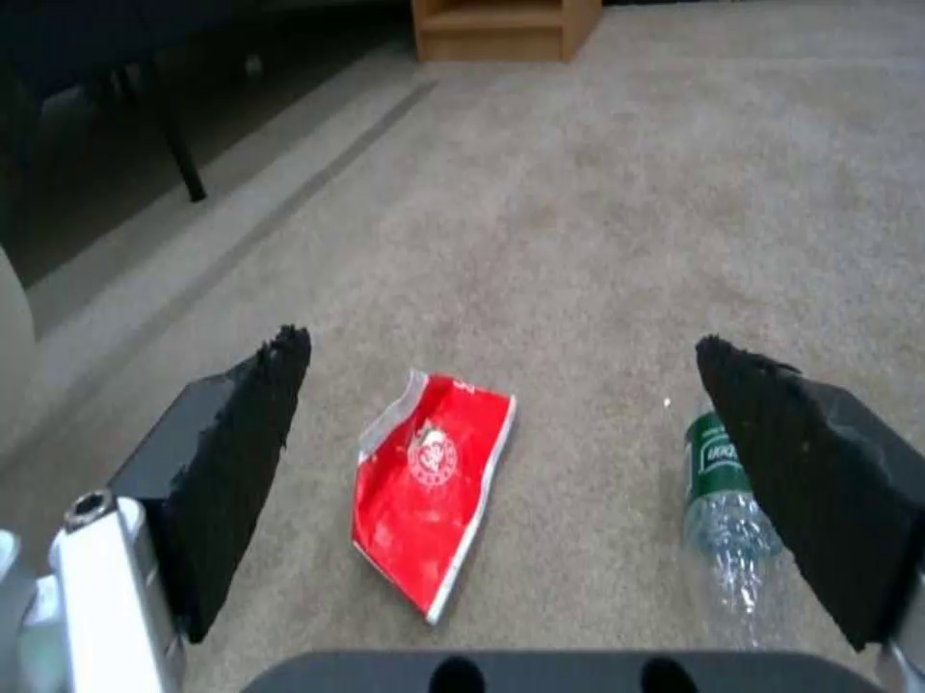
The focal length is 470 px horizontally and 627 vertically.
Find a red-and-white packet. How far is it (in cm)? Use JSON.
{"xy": [432, 450], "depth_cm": 37.1}
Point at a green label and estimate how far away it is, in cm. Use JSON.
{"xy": [714, 465], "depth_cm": 30.4}
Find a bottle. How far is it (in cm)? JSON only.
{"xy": [737, 561], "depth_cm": 27.7}
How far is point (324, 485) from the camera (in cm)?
40.7
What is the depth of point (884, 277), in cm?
47.8
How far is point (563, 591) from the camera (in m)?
0.324
